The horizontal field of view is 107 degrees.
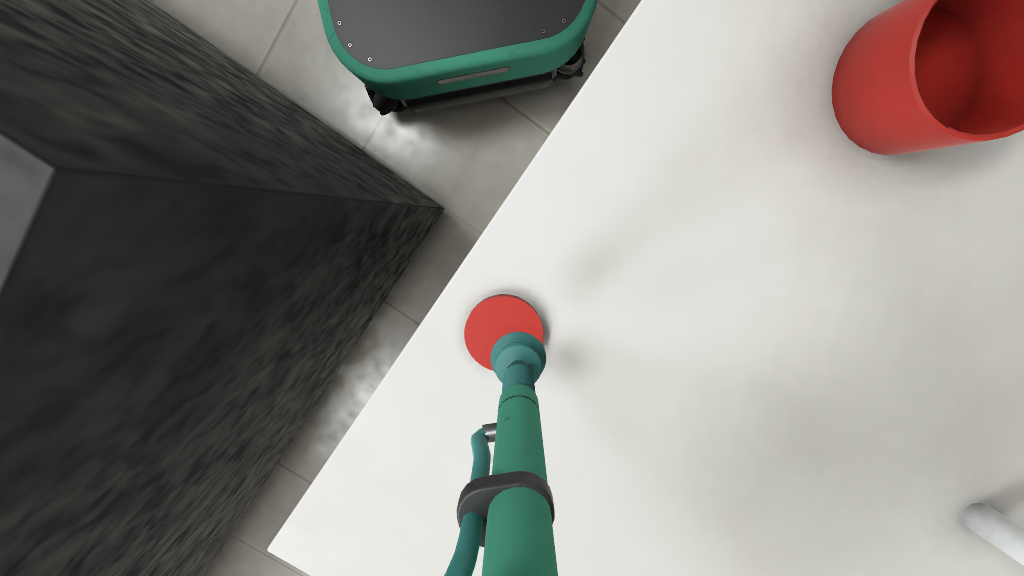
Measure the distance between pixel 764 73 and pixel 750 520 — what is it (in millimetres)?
328

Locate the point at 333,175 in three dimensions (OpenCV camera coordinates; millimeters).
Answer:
(-223, -140, 480)

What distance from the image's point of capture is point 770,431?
11.47 inches

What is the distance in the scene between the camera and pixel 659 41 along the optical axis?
0.798 ft

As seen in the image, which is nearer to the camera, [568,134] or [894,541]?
[568,134]

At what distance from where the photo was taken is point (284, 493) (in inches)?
45.36

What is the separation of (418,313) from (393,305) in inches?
2.77

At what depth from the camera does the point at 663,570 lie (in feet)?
1.035

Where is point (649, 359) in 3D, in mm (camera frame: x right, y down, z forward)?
(101, 52, 282)

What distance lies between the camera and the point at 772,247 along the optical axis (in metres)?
0.266

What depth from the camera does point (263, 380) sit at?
549mm

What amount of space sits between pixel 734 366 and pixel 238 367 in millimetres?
504

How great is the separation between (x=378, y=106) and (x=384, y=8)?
0.706 ft

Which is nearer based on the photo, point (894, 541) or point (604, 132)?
point (604, 132)

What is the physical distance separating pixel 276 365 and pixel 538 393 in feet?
1.489

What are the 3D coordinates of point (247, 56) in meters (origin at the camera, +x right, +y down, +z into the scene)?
(-0.640, -0.560, 0.931)

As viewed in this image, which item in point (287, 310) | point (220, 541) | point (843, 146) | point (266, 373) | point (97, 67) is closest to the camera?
point (843, 146)

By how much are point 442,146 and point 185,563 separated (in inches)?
43.62

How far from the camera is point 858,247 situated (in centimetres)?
26.5

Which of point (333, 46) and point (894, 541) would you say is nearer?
point (894, 541)

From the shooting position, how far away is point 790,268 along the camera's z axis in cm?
26.8

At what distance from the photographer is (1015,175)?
25.5cm

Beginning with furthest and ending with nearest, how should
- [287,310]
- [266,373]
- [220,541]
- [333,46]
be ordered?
[220,541] → [333,46] → [266,373] → [287,310]
